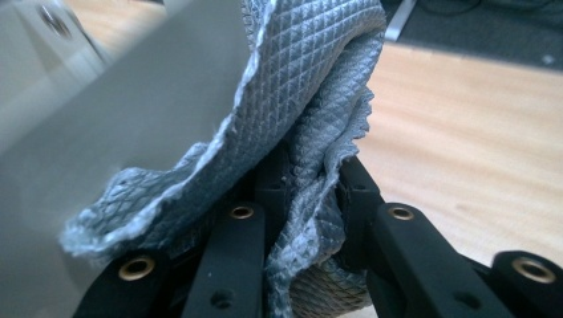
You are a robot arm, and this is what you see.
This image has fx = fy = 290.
Prompt: Measured from the camera, is pixel [410, 208] farther than pixel [535, 229]?
Response: No.

Prompt: what depth is pixel [252, 223] at
Give it in m. Tell me briefly.
Response: It's about 0.070 m away.

Prompt: Could you check which is nearer to the camera, pixel [409, 176] or pixel [462, 41]? Tell me briefly.
Response: Pixel [409, 176] is closer.

Prompt: Find the distance between pixel [502, 216] and the camera. Give it in m. Tell me briefly.
Response: 0.193 m from the camera.

Prompt: What's the camera's distance to pixel [426, 212] in m? Tell me briefly.
Response: That's 0.199 m.

Prompt: How far from pixel [410, 208] is pixel [426, 212] in m? Tell me briefly.
Response: The distance is about 0.143 m.

Prompt: Can you measure pixel [502, 216] to pixel [535, 229] in m? Tell me briefly.
Response: Close to 0.019 m.

